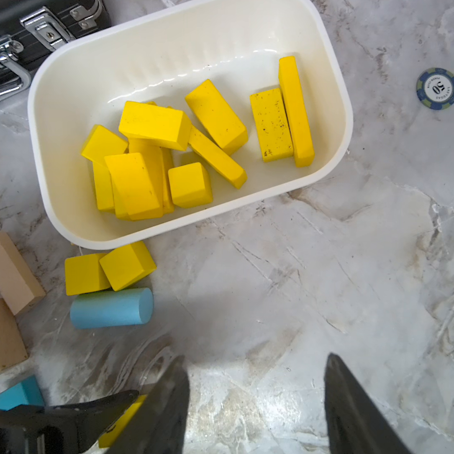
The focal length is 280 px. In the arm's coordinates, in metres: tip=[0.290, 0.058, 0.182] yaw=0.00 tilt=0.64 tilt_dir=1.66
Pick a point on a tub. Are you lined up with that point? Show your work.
Tub: at (188, 35)
Spot straight below the gripper: (271, 302)
Offset right in the image ≈ -0.072 m
Offset up in the image ≈ 0.221 m
Image right, in the arm's axes = (cos(yaw), sin(yaw)) = (cos(0.00), sin(0.00)) = (1.000, 0.000)
Image up, in the arm's axes = (-sin(yaw), cos(yaw)) = (0.000, 1.000)
Move = offset right · image right + offset up · image up = -0.072 · (1.000, 0.000) + 0.221 · (0.000, 1.000) = (-0.072, 0.221) m
Target = tip + move = (0.290, 0.058) + (-0.072, 0.221) = (0.218, 0.279) m
Length of the move = √((-0.072)² + 0.221²) = 0.232 m
Lined up (within 0.02 m)? 0.232 ≥ 0.02, so no
